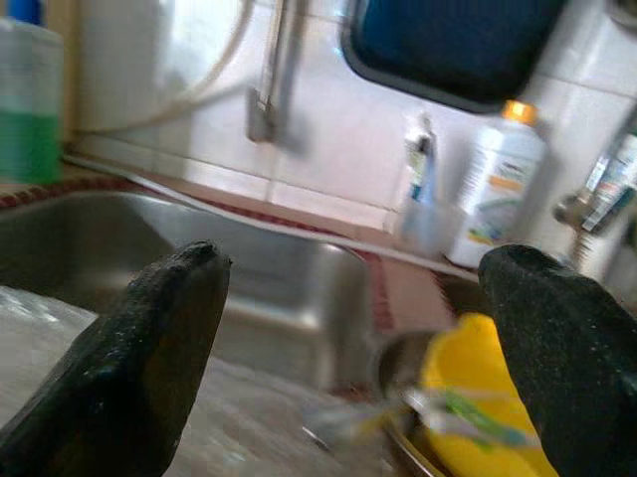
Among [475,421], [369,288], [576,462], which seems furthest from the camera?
[369,288]

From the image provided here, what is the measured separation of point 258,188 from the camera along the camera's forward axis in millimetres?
617

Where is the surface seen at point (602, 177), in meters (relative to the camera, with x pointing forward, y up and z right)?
(0.539, 0.074, 0.383)

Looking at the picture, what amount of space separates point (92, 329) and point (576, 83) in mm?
645

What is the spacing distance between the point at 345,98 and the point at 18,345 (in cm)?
48.0

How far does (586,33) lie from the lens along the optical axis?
1.703ft

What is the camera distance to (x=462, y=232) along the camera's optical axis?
53.3 cm

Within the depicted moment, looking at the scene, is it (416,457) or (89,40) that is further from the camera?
(89,40)

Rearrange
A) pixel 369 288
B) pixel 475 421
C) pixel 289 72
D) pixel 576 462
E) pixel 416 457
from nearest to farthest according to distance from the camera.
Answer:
pixel 576 462
pixel 475 421
pixel 416 457
pixel 369 288
pixel 289 72

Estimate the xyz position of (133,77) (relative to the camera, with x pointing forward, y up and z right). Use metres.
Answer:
(0.582, 0.226, -0.266)

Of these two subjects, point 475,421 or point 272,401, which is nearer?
point 475,421

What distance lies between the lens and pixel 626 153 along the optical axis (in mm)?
519

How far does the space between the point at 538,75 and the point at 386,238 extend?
298 mm

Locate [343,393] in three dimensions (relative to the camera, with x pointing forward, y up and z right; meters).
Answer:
(0.261, -0.104, 0.017)

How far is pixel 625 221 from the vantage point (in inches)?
20.17

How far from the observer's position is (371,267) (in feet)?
1.56

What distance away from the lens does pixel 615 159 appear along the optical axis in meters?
0.53

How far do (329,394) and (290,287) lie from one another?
13.23 inches

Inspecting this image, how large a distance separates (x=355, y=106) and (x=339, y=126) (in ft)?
0.12

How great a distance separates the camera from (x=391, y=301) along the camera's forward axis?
403 mm

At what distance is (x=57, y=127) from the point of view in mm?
459

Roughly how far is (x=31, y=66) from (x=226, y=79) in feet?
0.76

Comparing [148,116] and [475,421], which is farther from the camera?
[148,116]
